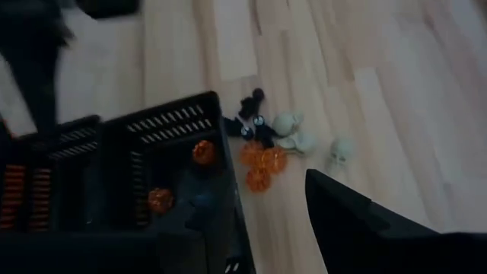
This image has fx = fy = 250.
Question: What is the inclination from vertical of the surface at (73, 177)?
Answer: 89 degrees

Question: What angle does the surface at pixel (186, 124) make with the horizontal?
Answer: 76 degrees

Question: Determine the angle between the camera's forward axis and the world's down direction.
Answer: 21 degrees

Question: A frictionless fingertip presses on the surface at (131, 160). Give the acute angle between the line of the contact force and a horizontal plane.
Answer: 12 degrees

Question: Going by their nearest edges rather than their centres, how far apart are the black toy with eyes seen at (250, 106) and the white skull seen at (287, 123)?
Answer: 23 mm

